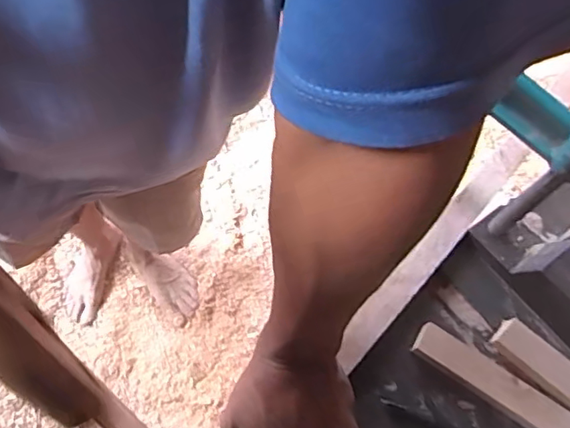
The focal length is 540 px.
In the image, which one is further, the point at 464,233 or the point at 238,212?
the point at 238,212

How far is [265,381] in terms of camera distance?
37.1 cm

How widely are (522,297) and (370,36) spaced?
1.214 feet

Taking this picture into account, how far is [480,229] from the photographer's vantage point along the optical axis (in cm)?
47.2

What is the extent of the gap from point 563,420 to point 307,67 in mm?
370

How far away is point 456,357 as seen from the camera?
443mm

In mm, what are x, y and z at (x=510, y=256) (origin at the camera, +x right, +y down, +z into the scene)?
(179, 33, 465)

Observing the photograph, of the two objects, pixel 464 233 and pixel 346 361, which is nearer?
pixel 346 361

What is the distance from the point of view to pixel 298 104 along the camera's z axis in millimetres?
198

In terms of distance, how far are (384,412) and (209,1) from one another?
1.109ft

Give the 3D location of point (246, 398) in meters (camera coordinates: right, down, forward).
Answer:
(-0.028, 0.126, 0.373)

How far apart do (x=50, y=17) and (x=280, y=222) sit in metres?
0.146

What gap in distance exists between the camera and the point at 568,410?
430mm

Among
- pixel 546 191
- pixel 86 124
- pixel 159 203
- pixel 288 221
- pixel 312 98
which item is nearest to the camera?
pixel 312 98

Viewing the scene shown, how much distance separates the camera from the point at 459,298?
18.54 inches

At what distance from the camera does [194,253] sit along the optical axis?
3.935ft

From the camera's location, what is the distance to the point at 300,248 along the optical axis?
10.66 inches

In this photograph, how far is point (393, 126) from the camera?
0.185 metres

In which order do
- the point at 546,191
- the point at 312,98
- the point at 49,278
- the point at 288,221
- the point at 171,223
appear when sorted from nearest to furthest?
1. the point at 312,98
2. the point at 288,221
3. the point at 546,191
4. the point at 171,223
5. the point at 49,278

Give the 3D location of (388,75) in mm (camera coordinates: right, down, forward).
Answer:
(31, -43, 171)

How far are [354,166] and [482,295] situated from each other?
0.303 meters

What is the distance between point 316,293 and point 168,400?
0.908 m

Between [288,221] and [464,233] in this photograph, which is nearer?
[288,221]
